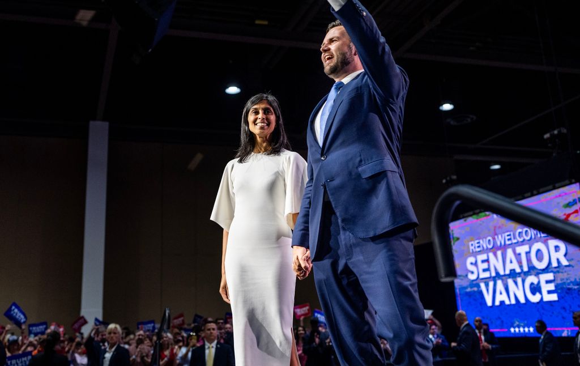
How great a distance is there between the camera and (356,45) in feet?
5.27

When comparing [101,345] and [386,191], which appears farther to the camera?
[101,345]

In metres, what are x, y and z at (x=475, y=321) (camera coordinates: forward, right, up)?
(9.23, 2.98, -2.22)

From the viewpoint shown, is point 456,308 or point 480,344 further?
point 456,308

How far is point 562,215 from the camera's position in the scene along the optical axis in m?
8.11

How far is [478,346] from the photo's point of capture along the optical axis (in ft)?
25.0

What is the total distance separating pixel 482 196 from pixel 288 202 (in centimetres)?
147

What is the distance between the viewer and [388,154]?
1.66 metres

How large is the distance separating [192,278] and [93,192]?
2846mm

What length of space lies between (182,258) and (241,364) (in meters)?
11.0

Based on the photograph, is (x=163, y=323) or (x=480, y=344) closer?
(x=163, y=323)

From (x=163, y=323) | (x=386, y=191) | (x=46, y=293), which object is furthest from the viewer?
(x=46, y=293)

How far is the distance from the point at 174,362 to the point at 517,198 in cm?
580

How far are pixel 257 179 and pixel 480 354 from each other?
6343 millimetres

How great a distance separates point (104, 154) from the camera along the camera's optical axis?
12023mm

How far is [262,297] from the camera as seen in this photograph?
2.15 metres

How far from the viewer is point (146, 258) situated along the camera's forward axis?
12.5 m

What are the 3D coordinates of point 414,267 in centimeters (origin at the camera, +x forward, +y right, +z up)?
(160, 35, -24)

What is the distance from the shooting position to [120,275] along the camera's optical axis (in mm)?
12289

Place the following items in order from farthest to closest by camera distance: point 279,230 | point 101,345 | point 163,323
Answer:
point 101,345 > point 163,323 > point 279,230

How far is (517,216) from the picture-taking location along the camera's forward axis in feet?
2.59

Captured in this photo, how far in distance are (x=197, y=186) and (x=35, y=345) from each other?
18.6 ft

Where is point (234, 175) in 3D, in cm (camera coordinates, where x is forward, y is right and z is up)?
(244, -23, 3)
